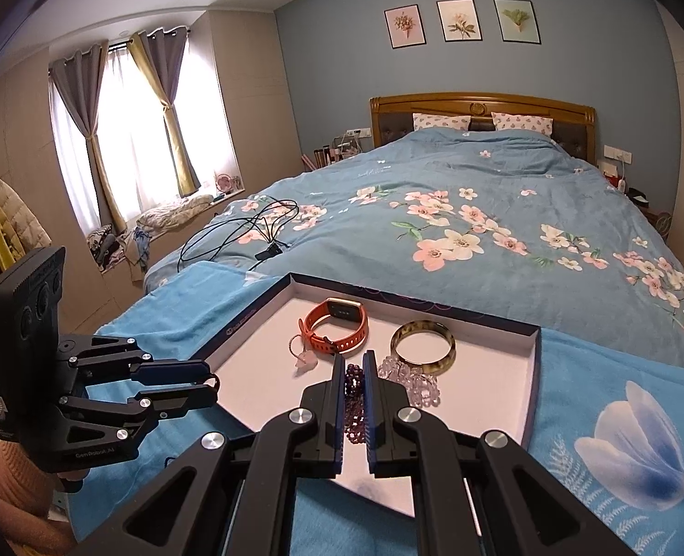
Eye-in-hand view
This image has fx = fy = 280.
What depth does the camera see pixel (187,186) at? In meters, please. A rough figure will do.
About 2.2 m from the camera.
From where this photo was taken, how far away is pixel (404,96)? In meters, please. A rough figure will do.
Around 1.9 m.
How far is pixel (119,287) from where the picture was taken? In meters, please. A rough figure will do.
1.6 m from the camera.
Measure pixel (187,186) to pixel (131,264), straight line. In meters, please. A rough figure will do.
My estimate is 0.9 m.
